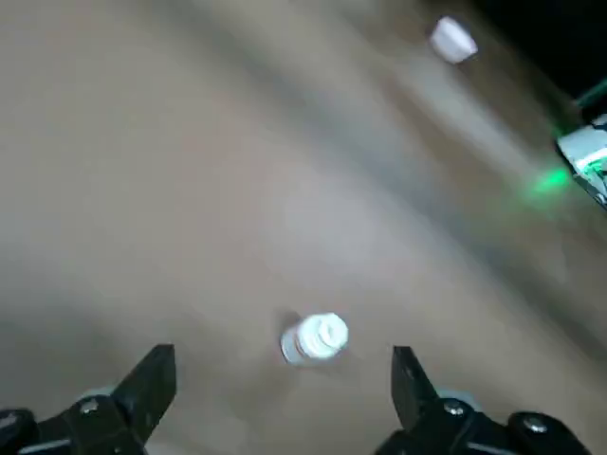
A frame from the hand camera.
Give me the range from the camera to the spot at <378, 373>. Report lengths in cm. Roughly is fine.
36
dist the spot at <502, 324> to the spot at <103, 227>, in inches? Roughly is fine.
19
